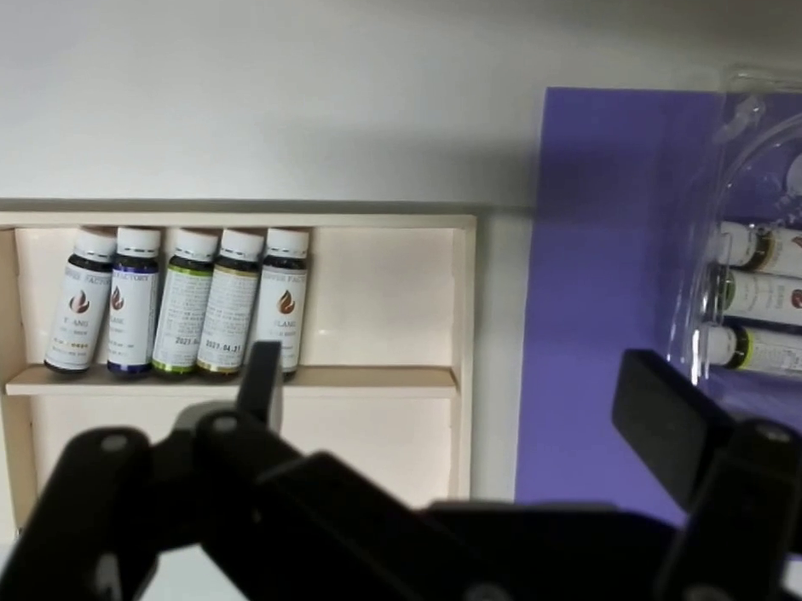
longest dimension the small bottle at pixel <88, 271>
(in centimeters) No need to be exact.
Roughly 8 cm.
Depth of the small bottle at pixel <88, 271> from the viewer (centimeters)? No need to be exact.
Roughly 33 cm.
